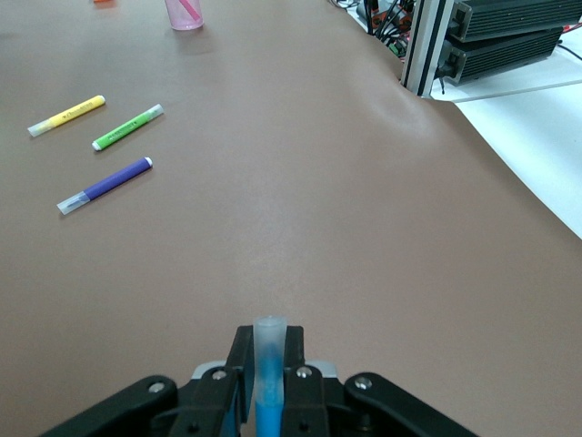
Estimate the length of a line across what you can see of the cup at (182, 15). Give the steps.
Actual span ≈ 7.7 cm
Opposite edges: (168, 15), (201, 15)
Span in the image = 201 - 168 = 33 px
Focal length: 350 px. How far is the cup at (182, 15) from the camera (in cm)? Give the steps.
Distance from the camera = focal length · actual span / span in the image = 350 · 7.7 / 33 = 81.7 cm
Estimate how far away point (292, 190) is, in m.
0.459
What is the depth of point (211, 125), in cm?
56.8
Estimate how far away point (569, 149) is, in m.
0.513
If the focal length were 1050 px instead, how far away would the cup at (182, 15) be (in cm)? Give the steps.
Distance from the camera = focal length · actual span / span in the image = 1050 · 7.7 / 33 = 245.0 cm
